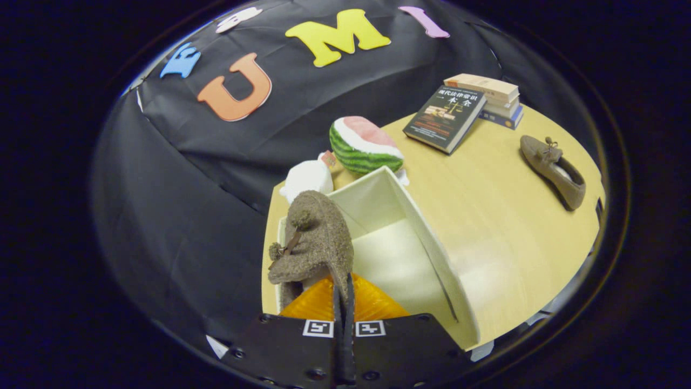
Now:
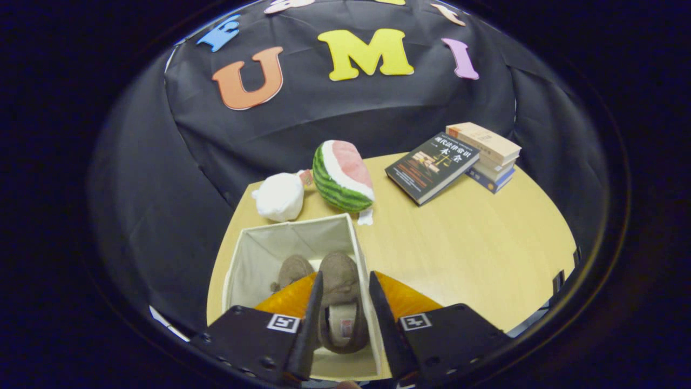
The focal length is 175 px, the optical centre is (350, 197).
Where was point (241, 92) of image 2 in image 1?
[234, 103]
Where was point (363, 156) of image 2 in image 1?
[377, 125]
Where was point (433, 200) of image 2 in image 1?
[460, 146]
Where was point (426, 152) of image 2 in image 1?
[436, 104]
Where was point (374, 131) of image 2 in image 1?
[378, 101]
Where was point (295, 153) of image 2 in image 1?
[309, 142]
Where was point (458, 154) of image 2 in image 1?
[466, 100]
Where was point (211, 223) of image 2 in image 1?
[248, 235]
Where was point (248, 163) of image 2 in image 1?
[267, 167]
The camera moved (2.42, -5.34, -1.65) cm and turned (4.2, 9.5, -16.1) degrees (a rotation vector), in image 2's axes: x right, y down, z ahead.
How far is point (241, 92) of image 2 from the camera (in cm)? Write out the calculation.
Same point in image 1: (234, 103)
Lens distortion: too large to triangulate
Depth by eye ≈ 49.0 cm
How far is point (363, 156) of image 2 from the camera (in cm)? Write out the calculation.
Same point in image 1: (377, 125)
Lens distortion: too large to triangulate
Depth by eye ≈ 77.0 cm
